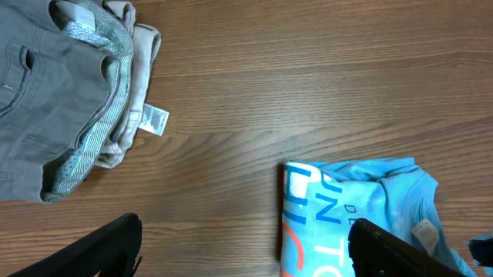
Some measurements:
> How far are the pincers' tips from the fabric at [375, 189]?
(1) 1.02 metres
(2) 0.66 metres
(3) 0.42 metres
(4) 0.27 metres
4
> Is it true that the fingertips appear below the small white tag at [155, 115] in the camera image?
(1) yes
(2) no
1
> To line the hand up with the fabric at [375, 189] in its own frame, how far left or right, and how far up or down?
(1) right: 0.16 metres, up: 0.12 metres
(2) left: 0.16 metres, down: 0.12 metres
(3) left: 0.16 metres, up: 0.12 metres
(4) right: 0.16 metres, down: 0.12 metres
4
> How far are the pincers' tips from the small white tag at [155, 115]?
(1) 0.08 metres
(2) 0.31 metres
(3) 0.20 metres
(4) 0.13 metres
2
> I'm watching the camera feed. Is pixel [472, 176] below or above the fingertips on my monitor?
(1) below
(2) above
2
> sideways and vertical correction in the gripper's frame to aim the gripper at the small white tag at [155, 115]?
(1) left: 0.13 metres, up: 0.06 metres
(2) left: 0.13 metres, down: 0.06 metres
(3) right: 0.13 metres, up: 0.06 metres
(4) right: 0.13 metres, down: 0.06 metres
2
